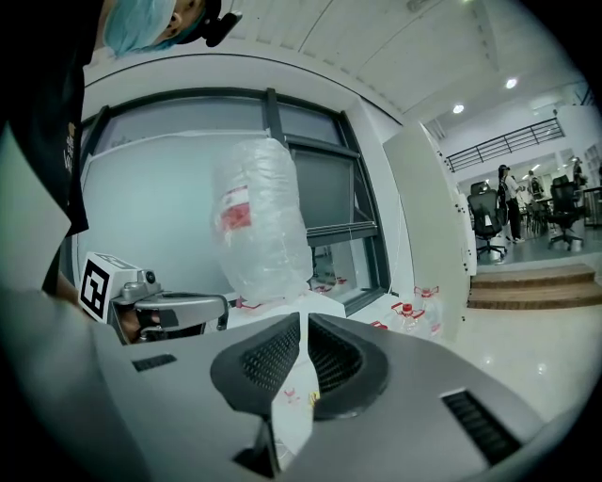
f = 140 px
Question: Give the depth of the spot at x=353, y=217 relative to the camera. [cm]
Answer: 155.2

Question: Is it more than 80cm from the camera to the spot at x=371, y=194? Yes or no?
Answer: yes

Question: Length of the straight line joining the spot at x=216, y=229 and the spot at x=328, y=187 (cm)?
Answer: 125.7

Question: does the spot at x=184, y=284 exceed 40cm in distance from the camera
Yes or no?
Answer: yes

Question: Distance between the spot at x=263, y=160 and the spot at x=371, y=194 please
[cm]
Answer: 143.3

